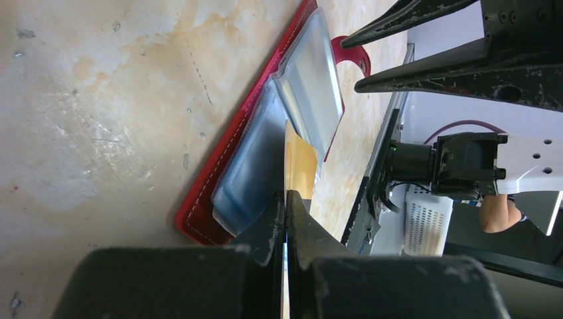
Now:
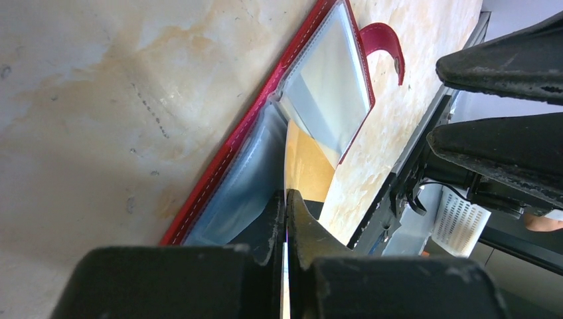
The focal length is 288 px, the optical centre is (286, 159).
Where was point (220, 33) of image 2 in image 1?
[243, 24]
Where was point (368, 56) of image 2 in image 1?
[338, 64]
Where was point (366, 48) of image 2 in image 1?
[336, 57]
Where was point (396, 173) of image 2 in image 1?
[368, 176]
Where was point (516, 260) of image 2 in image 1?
hidden
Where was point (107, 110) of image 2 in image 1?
[174, 71]
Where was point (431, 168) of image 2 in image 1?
[396, 171]
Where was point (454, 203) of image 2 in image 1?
[418, 211]
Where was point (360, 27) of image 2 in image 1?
[330, 37]
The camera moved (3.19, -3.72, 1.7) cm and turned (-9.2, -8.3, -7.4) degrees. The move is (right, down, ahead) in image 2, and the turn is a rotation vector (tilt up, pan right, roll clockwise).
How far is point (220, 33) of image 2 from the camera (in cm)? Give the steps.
In image 1: (243, 24)
Lens distortion: small
Corrected for the turn = (243, 24) rotated by (9.2, 8.3, 7.4) degrees = (305, -38)
Parallax in x = 305 - 220 = 85 px
Pixels from centre = 305 - 286 = 19 px
Depth = (focal length * move right - pixels from centre * move ahead) / parallax = (288 * 3.19 - 19 * 1.7) / 85 = (918.72 - 32.3) / 85 = 886.42 / 85 = 10.4 cm
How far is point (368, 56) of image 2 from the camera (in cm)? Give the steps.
In image 1: (338, 64)
Lens distortion: small
Corrected for the turn = (338, 64) rotated by (9.2, 8.3, 7.4) degrees = (404, 15)
Parallax in y = 15 - 56 = -41 px
Pixels from centre = 15 - 159 = -144 px
Depth = (focal length * move down - pixels from centre * move ahead) / parallax = (288 * (-3.72) - (-144) * 1.7) / (-41) = (-1071.36 - (-244.8)) / (-41) = -826.56 / (-41) = 20.2 cm
